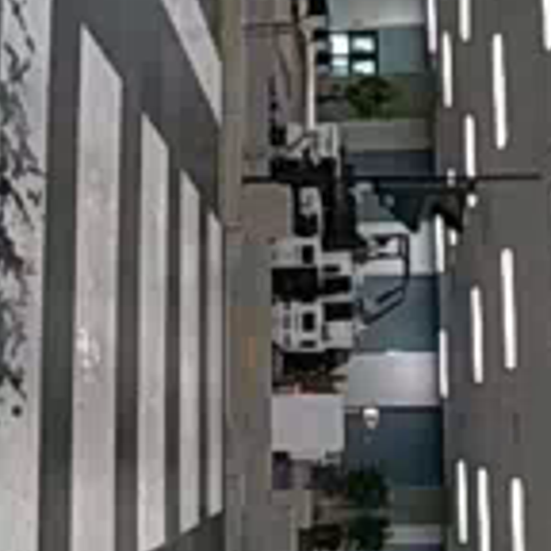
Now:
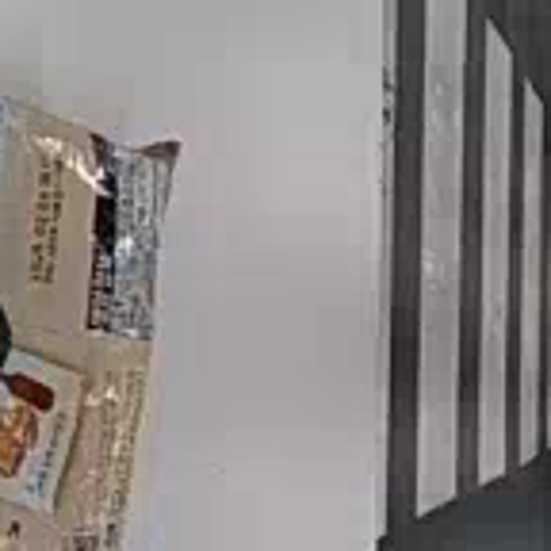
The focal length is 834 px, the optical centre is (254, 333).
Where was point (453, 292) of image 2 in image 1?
[108, 369]
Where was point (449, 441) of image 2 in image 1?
[106, 516]
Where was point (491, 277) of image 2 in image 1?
[148, 354]
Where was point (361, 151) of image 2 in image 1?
out of view
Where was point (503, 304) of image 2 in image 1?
[161, 379]
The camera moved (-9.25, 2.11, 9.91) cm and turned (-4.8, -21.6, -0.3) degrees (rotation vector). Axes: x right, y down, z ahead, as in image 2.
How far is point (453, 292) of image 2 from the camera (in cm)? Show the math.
In image 1: (108, 369)
Lens distortion: small
Corrected for the turn = (108, 369) rotated by (4.8, 21.6, 0.3) degrees = (426, 298)
Disparity in x = 426 - 453 = -27 px
Pixels from centre = 426 - 254 = 172 px
Depth = (focal length * move right - pixels from centre * move ahead) / disparity = (834 * (-9.25) - 172 * 9.91) / (-27) = (-7714.5 - 1704.52) / (-27) = -9419.02 / (-27) = 348.9 cm
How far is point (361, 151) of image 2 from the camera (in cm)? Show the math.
In image 1: out of view, so can't triangulate
Estimated depth ~ 55.9 cm
